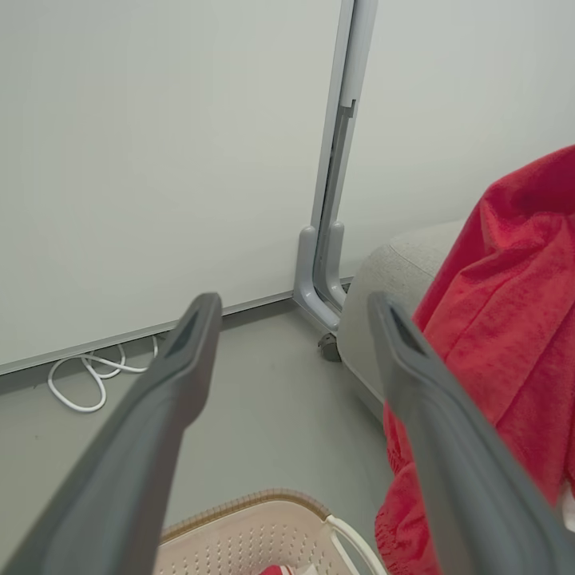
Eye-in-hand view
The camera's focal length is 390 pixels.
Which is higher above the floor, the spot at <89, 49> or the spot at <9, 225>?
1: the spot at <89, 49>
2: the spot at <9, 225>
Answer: 1: the spot at <89, 49>
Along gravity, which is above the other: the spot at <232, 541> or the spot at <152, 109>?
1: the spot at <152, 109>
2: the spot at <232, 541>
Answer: 1: the spot at <152, 109>
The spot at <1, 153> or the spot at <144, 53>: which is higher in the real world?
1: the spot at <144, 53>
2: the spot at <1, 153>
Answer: 1: the spot at <144, 53>
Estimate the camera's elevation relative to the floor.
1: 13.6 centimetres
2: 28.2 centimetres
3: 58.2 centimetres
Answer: 3: 58.2 centimetres
